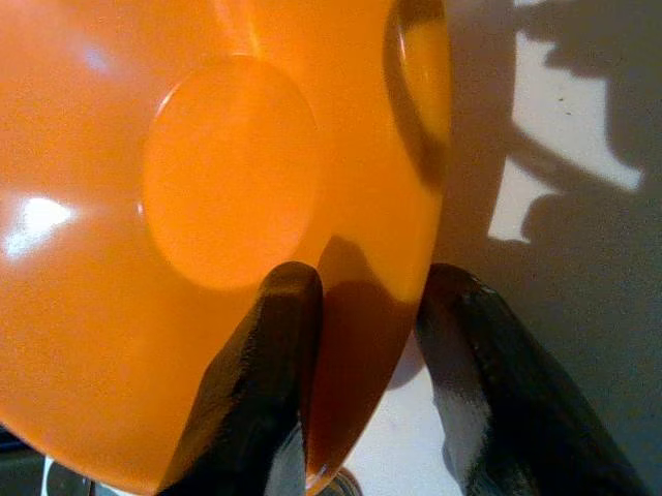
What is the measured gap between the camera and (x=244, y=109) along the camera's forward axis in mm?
144

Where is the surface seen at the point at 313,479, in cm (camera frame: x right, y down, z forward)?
(-0.3, 4.6, 8.0)

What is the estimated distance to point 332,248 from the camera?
0.113 metres

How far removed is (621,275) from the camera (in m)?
0.089

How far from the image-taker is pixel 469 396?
2.69 inches

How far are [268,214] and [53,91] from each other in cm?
10.5

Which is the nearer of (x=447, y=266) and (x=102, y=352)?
(x=447, y=266)

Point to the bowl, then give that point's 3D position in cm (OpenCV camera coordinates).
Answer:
(216,164), at (-4.2, -2.9, 15.2)

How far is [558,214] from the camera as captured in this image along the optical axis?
3.84 inches

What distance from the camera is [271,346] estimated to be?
0.066m

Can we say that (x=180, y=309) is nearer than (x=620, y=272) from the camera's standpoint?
No

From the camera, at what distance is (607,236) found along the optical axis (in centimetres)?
9.2

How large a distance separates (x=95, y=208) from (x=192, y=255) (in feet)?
0.166

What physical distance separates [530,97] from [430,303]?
6.1 centimetres

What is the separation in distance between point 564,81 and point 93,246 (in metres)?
0.176

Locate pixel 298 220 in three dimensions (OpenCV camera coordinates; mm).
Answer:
(-10, -7, 134)

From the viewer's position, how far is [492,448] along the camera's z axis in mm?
62

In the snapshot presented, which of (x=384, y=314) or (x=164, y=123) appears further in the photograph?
(x=164, y=123)
